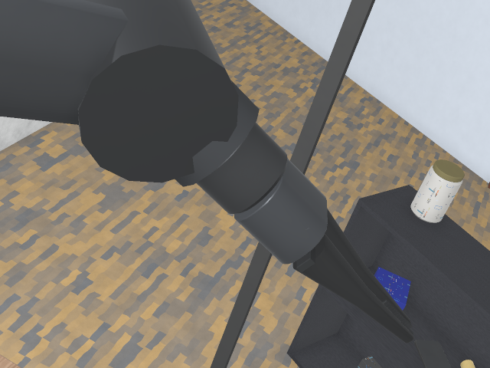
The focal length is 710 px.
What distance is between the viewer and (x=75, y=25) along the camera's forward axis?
0.401 metres

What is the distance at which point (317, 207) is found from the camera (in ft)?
1.655

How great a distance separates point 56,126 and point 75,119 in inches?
94.40

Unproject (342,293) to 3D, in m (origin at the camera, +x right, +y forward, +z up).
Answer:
(0.072, 0.517, -0.080)

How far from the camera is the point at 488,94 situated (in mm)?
3296

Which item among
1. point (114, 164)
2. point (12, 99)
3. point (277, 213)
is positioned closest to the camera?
point (12, 99)

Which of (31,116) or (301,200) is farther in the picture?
(301,200)

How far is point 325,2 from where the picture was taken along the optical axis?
3967 millimetres

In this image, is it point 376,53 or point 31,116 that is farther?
point 376,53

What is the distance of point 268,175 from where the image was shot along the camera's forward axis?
479mm

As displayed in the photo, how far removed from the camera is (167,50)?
406 millimetres

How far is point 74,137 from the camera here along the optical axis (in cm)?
270.8

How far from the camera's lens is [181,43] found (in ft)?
1.354

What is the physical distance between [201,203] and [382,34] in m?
1.650

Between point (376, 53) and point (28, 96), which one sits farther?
point (376, 53)

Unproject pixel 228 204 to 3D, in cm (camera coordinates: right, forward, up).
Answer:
(-1.1, 48.9, -1.4)

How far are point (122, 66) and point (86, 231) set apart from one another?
6.419ft

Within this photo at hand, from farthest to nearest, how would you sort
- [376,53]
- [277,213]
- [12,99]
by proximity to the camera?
[376,53]
[277,213]
[12,99]

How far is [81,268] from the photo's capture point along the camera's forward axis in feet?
7.076

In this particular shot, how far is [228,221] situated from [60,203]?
1.946ft

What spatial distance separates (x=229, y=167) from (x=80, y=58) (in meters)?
0.125

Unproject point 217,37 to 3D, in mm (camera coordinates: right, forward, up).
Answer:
(-149, 3864, 803)

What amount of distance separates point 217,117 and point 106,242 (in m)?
1.902
